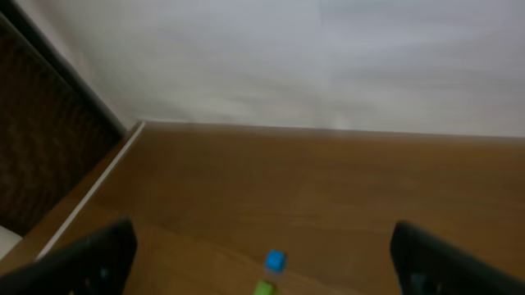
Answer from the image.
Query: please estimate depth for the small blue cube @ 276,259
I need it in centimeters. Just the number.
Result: 49.6
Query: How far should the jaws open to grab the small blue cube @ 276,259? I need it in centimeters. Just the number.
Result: 3.6
